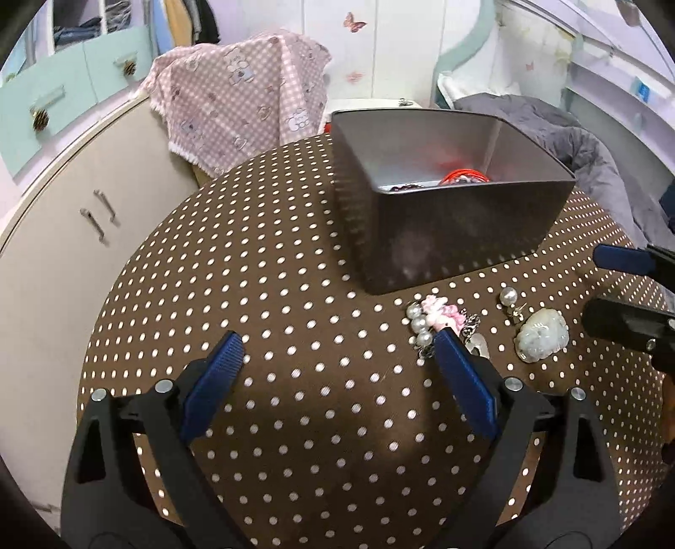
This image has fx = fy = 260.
From the lens, the pale jade pendant at <542, 336> is about 10.9 centimetres away.
The direct distance between the pearl earring at <509, 299> and point <384, 479> works out to 11.6 centimetres.
From the lens, the pink checked cloth at <241, 106> is about 69.5 centimetres away.
The depth at the dark metal box at <456, 237> is 11.6 centimetres.
The z-distance from the camera to the pearl earring at <509, 299> is 12.6 centimetres.
